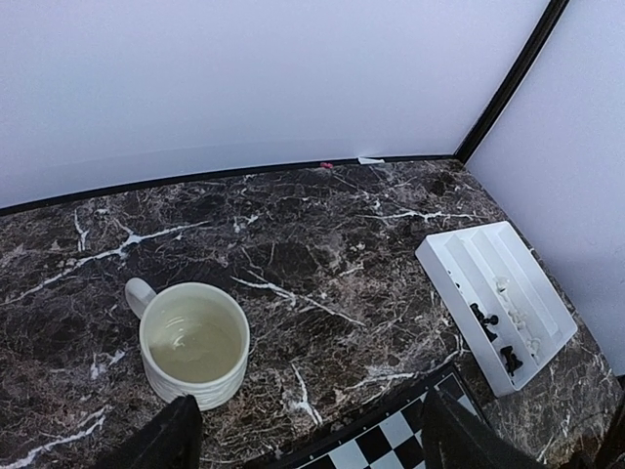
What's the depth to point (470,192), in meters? 0.690 m
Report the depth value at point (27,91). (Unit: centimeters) 26.9 cm
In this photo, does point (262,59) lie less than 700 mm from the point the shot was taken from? yes
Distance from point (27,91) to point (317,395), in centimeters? 47.4 cm
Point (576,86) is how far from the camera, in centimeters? 52.1 cm
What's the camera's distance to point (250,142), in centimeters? 50.5 cm
